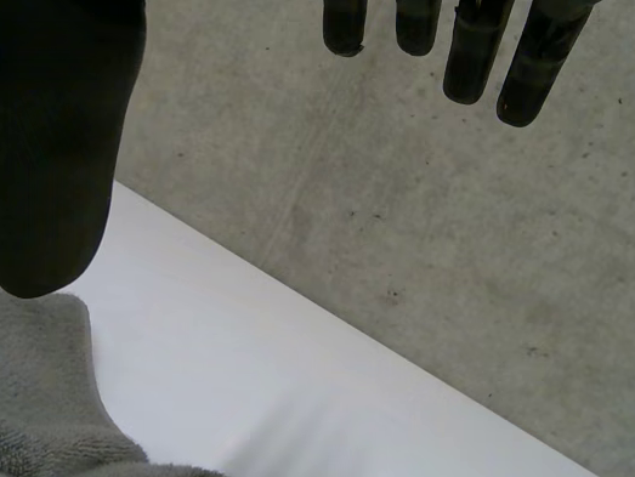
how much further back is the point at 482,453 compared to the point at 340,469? 12.1 cm
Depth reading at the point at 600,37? 58.0 cm
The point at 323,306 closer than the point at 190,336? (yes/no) no
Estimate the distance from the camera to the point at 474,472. 54.5 cm
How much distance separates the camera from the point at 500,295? 66.1 cm
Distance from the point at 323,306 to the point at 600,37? 52.4 cm
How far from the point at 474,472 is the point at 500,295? 23.3 cm
